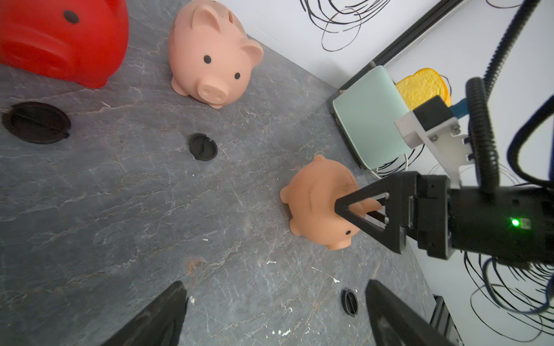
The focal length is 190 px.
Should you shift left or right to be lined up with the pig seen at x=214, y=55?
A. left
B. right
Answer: A
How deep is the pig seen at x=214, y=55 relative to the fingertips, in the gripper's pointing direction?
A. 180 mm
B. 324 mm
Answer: A
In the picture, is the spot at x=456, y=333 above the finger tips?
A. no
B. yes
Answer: A
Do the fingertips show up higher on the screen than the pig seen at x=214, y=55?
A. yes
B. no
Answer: B
